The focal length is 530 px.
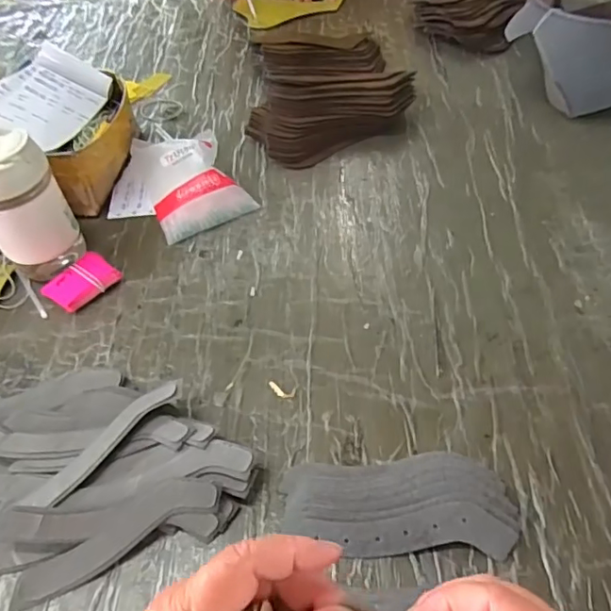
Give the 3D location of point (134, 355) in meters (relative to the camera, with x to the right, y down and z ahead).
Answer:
(-0.170, 0.050, 0.526)

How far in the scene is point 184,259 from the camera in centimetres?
60.2

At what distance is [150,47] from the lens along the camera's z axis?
91.2cm

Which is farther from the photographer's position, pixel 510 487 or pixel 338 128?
pixel 338 128

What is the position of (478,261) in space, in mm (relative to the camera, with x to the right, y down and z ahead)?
(190, -48, 582)

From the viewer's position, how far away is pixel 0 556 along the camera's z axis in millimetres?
405

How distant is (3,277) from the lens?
1.915 ft

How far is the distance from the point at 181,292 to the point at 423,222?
291mm

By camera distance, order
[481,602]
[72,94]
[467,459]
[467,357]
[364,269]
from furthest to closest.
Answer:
[72,94] > [364,269] > [467,357] > [467,459] > [481,602]

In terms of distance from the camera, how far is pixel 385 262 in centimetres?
58.8

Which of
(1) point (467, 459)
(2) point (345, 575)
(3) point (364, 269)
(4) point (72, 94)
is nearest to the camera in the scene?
(2) point (345, 575)

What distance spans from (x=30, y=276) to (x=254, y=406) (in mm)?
308

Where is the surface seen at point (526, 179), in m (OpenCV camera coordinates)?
(0.275, -0.157, 0.661)

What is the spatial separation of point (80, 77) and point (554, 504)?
28.61 inches

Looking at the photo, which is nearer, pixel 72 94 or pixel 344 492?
pixel 344 492

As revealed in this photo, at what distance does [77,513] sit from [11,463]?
8.4 centimetres

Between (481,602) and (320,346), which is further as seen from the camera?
(320,346)

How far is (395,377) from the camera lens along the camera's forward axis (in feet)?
1.628

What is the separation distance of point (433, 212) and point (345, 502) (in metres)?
0.368

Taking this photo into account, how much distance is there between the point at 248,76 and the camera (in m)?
0.845

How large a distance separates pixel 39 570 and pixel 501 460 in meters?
0.370

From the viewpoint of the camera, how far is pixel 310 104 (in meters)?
0.708

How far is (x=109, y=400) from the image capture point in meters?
0.475
